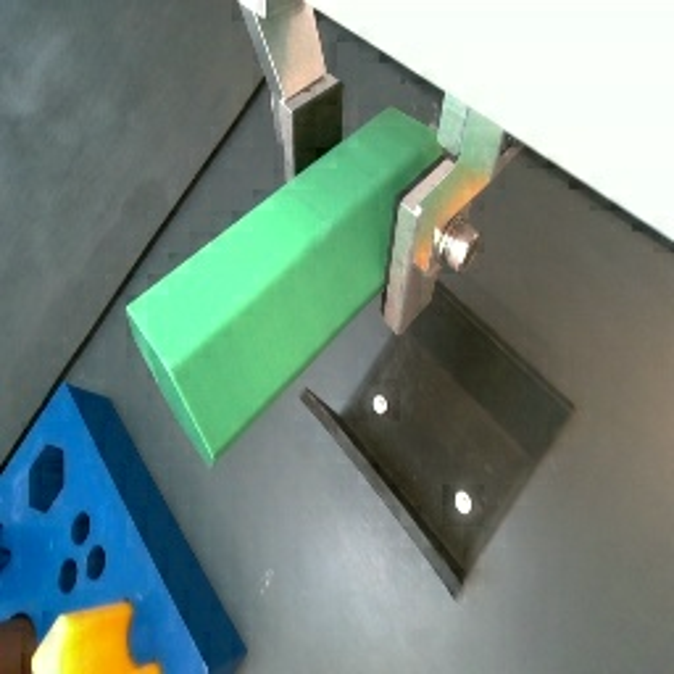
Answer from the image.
Point (306, 609) sits 0.30 meters from the camera.
Between point (443, 277) and point (425, 193), the nearer to the camera turns out to be point (425, 193).
Relative to the camera, point (222, 201) sits at a depth of 0.42 meters.
The distance from the camera to point (233, 256) is 0.12 meters.
